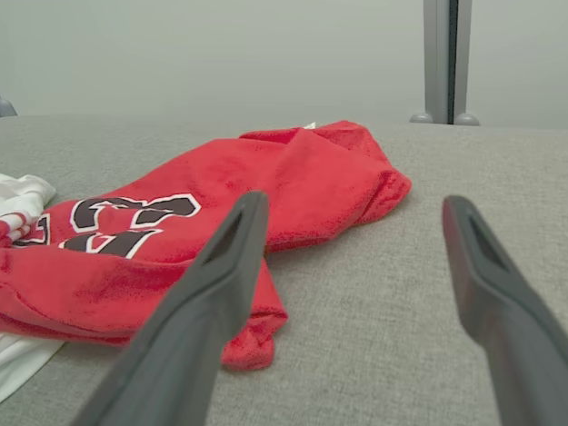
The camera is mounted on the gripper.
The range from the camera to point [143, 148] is 0.437 m.
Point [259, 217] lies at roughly 0.101 m from the camera.
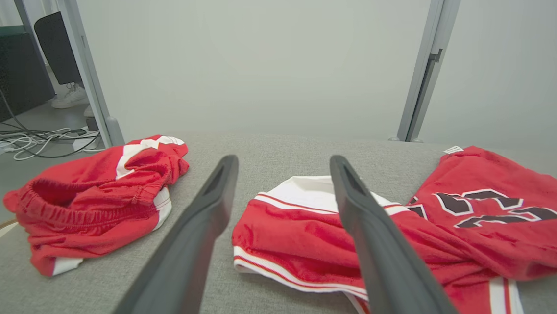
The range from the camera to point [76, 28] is 0.710 m.
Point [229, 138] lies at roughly 0.447 m from the camera.
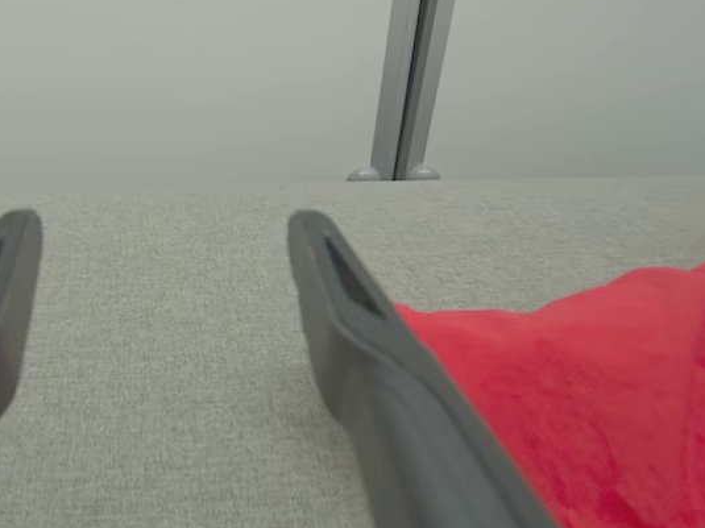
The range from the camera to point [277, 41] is 0.661 m.
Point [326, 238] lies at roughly 0.100 m from the camera.
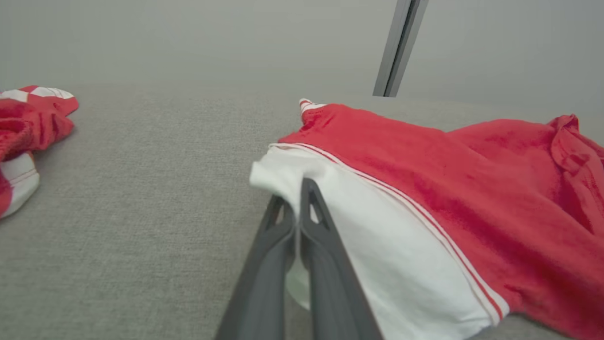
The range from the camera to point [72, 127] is 0.258 m.
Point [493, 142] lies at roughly 0.263 m from the camera.
